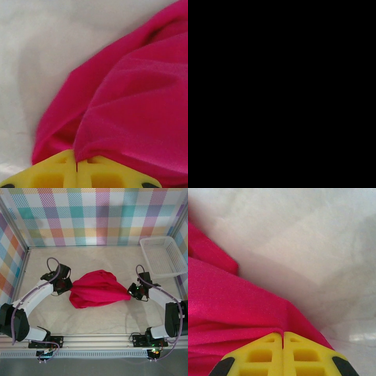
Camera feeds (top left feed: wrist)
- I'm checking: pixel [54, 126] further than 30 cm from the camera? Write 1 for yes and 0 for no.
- 0
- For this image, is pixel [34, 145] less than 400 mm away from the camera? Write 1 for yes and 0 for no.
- 1
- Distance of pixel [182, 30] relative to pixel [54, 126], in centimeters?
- 15.3 cm
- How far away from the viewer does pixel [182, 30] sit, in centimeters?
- 20.3 cm
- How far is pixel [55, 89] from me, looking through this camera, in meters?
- 0.197 m
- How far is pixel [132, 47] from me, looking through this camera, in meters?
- 0.201 m
